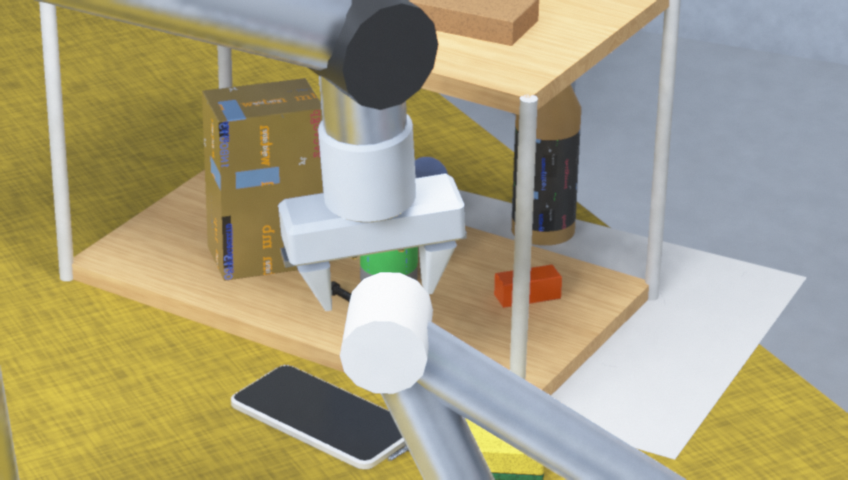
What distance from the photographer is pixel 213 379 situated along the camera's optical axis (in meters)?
1.965

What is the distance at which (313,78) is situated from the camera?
2487mm

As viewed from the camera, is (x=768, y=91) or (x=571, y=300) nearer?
(x=571, y=300)

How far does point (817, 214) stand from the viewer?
3.956m

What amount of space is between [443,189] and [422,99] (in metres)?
0.805

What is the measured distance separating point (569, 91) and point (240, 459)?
0.494 meters

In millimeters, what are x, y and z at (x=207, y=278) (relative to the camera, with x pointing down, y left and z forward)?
(35, 196, 2081)

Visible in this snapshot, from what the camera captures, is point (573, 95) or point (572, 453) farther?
point (573, 95)

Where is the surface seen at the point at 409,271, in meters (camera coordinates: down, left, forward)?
(0.028, 0.013, 2.063)

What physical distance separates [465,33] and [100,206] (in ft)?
1.752

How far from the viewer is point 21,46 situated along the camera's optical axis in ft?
8.362

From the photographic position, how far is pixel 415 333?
1.391m

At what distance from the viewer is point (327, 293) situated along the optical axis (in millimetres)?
1664

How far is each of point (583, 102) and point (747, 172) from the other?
389 mm

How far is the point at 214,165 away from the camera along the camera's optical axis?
2043 mm

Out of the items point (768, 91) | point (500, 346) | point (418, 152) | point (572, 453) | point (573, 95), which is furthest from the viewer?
point (768, 91)

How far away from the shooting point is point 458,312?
2.035 meters
